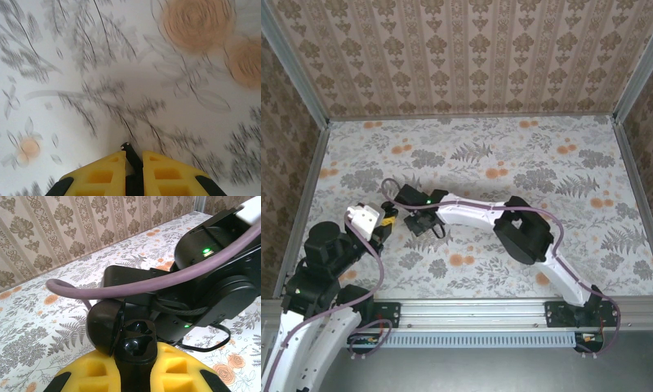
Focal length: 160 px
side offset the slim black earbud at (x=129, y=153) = Left: 0.1 in
